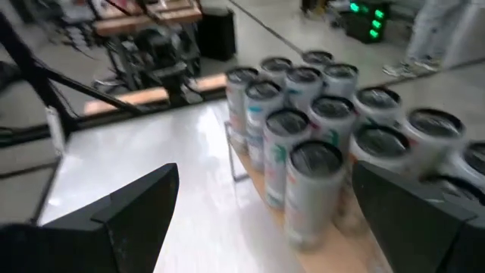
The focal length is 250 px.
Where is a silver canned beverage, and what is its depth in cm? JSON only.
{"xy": [304, 76], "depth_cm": 37.9}
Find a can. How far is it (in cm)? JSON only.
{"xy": [332, 117], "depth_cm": 30.1}
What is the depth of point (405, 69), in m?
2.67
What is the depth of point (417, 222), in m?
0.07
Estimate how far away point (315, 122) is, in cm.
30.5
